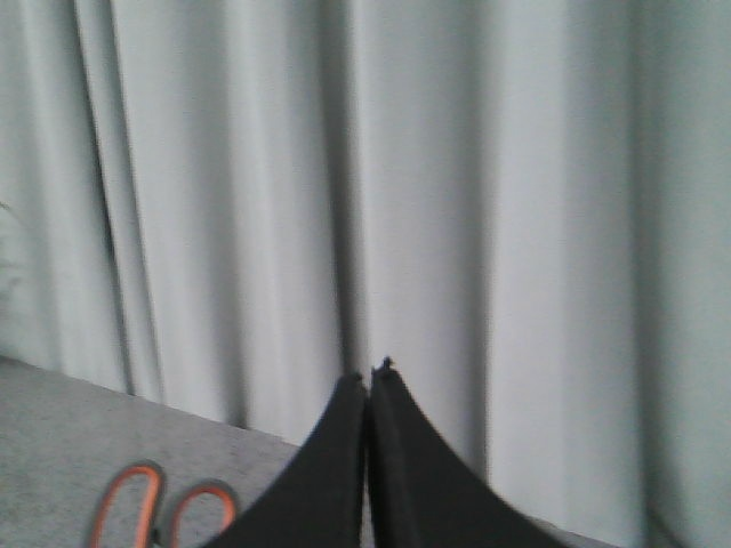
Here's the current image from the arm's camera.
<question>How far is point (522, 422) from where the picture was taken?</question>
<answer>Around 18.8 in.</answer>
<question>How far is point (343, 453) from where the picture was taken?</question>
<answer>Around 3.2 in.</answer>
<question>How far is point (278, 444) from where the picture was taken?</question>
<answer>Around 23.8 in.</answer>
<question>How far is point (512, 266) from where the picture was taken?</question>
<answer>Around 17.6 in.</answer>
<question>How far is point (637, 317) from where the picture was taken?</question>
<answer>Around 17.2 in.</answer>
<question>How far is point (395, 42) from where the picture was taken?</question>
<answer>Around 17.8 in.</answer>
